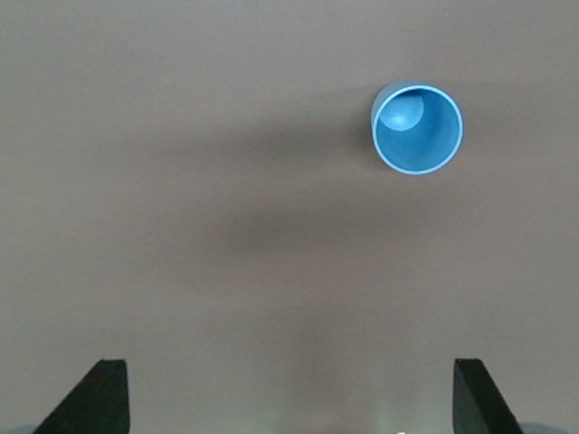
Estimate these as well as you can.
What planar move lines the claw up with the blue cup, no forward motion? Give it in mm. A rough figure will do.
right: 100; up: 70
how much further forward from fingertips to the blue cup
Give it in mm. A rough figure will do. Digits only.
410
